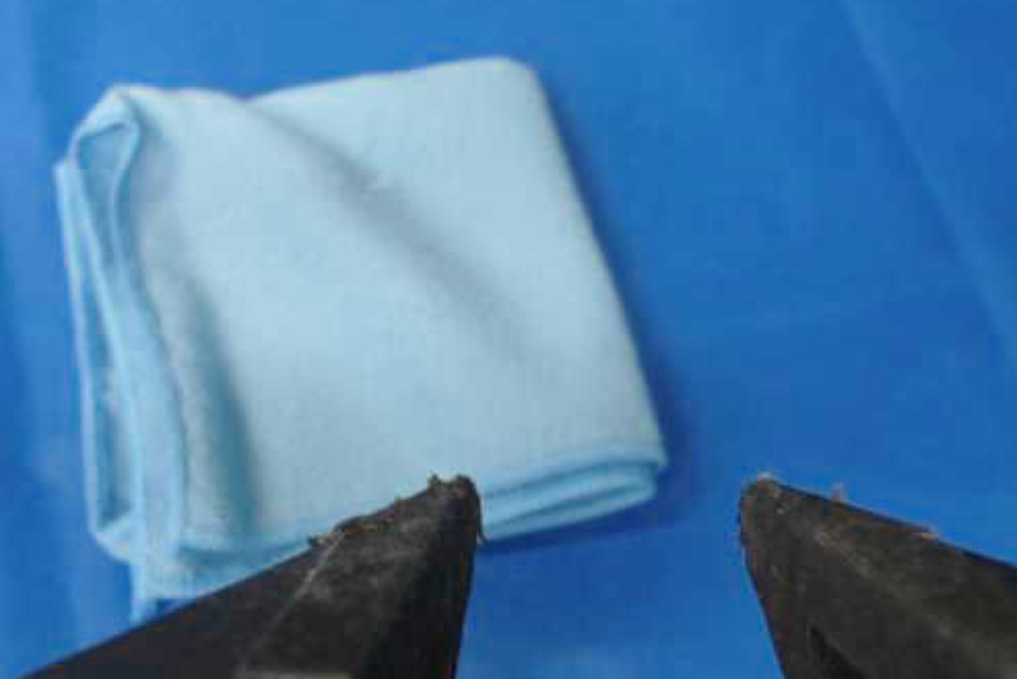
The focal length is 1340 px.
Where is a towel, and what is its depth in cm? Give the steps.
Position in the image: (345, 298)
Opposite edges: (78, 363), (596, 249)
Span in pixels = √((596 - 78)² + (363 - 249)²) = 530 px
Physical span ≈ 14.8 cm
Distance = focal length · physical span / span in pixels = 1340 · 14.8 / 530 = 37.4 cm
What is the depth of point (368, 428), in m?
0.359
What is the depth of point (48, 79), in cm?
42.5
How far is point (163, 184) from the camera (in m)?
0.383
